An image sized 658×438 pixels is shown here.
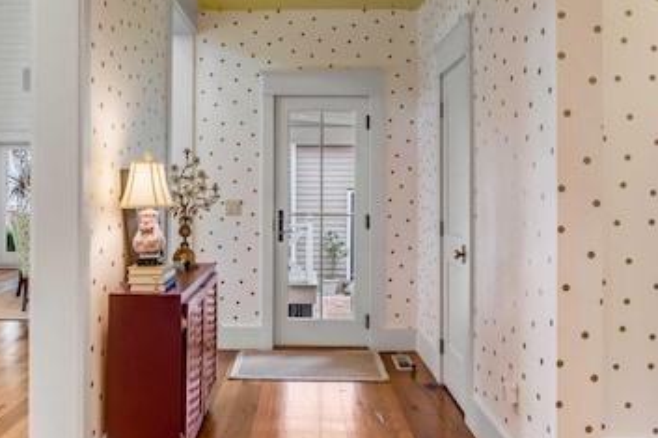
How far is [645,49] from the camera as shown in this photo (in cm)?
266

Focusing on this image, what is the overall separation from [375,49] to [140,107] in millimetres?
2233

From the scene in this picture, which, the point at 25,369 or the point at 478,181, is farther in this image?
the point at 25,369

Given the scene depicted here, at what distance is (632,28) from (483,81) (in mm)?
704

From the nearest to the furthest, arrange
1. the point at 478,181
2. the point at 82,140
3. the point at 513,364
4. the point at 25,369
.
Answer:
the point at 82,140
the point at 513,364
the point at 478,181
the point at 25,369

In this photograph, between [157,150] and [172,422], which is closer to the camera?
[172,422]

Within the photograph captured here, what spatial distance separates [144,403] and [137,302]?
0.42 m

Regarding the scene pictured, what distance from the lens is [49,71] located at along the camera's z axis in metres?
2.26

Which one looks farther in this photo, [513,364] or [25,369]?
[25,369]

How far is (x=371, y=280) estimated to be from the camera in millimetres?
4864

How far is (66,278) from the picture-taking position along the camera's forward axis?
2277 millimetres

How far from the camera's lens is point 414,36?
484cm

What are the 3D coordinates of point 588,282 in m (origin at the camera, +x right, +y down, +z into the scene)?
(0.89, 0.22, 2.26)

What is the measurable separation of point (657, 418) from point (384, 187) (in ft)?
8.36

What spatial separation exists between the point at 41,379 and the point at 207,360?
111 cm

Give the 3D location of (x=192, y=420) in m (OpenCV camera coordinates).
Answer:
(-0.63, 0.91, 2.87)

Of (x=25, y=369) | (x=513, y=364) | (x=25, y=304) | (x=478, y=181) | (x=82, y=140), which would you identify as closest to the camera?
(x=82, y=140)

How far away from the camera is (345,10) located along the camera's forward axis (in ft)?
15.7

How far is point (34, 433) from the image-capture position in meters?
2.31

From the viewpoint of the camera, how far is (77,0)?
88.4 inches

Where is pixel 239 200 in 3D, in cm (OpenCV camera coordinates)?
(-70, -15, 484)

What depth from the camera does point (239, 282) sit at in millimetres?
4866

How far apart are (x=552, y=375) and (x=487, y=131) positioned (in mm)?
1266
